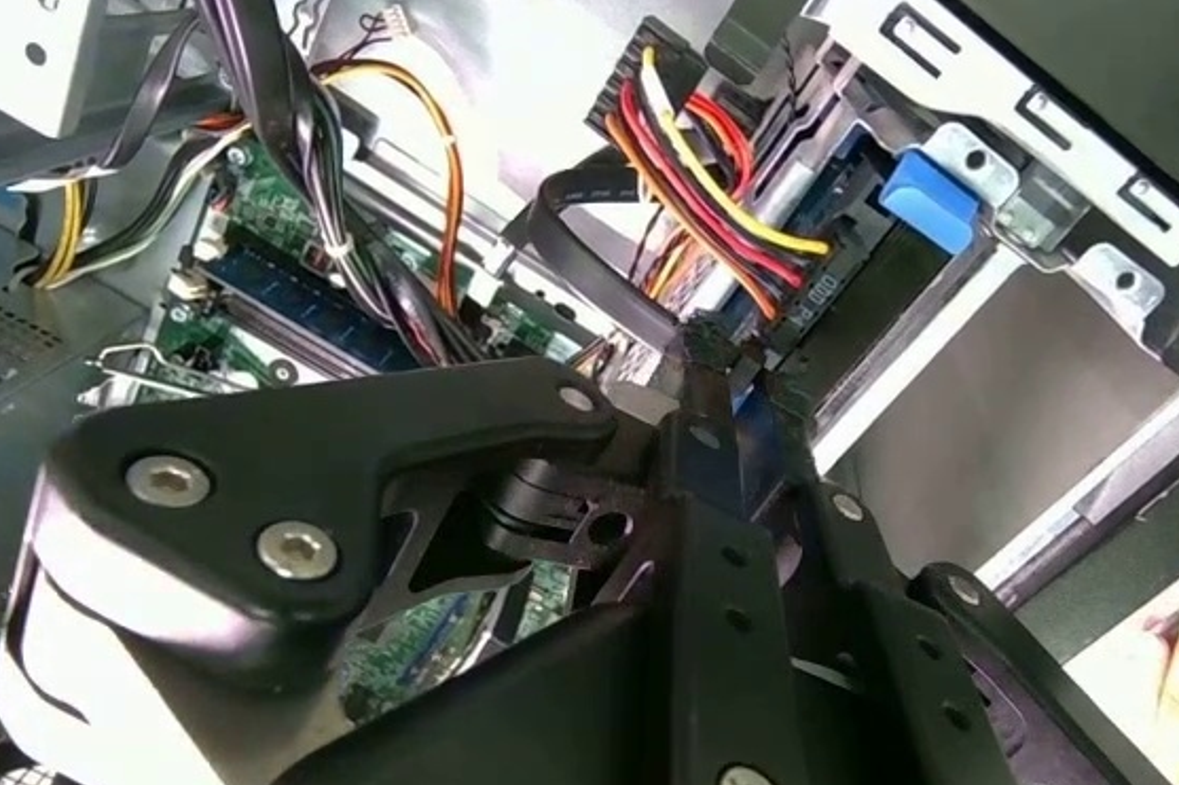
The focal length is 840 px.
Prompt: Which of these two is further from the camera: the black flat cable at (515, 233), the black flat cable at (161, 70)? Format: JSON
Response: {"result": "black flat cable at (515, 233)"}

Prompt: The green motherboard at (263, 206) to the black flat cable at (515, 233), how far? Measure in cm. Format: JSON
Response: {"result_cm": 11.5}

